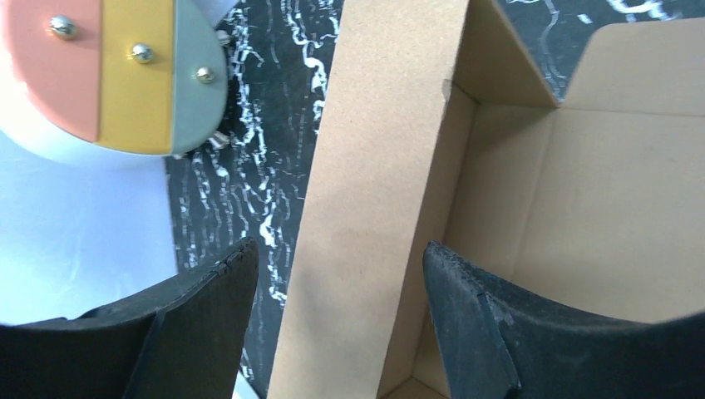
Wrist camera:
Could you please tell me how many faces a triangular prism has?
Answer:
Five faces
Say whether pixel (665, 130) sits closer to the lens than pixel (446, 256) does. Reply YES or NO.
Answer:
NO.
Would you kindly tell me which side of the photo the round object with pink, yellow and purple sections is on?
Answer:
It is on the left side, though its sections are pink, yellow and a greyish blue-green rather than including purple.
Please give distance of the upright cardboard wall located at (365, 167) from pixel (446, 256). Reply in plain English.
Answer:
It comes to 4.8 centimetres.
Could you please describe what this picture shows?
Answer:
Two dark gripper fingers reach over an open cardboard box on a black, white-veined surface, with a rounded, multicoloured object bearing metal knobs at the upper left.
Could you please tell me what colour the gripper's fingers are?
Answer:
The gripper's fingers are black.
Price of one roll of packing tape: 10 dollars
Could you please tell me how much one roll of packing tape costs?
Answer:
10 dollars
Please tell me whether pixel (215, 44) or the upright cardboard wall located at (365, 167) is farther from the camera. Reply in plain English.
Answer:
It's pixel (215, 44).
